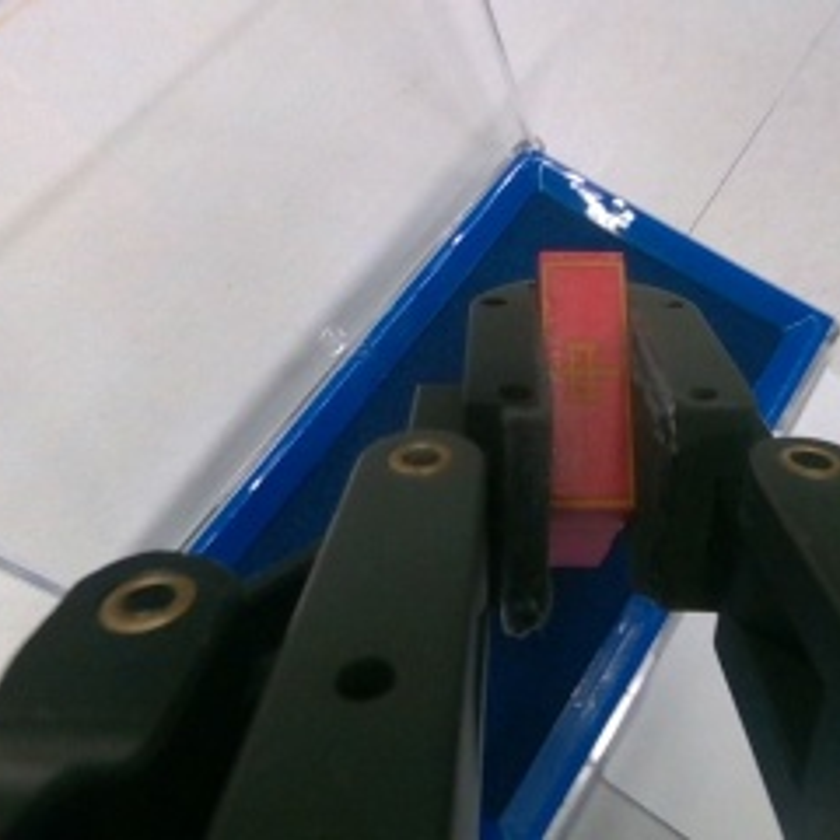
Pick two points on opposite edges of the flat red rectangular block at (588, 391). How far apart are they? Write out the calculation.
Real size ≈ 4.4 cm
Opposite edges: (581, 255), (597, 562)
Size in the image = √((597 - 581)² + (562 - 255)²) = 307 px
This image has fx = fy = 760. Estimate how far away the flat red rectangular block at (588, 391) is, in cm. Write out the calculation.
Depth = focal length × real size / size in the image = 760 × 4.4 / 307 = 10.9 cm
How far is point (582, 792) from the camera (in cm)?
14.5
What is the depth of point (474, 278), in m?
0.171
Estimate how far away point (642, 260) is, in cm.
17.5
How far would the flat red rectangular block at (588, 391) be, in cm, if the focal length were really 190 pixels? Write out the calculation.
Depth = focal length × real size / size in the image = 190 × 4.4 / 307 = 2.7 cm
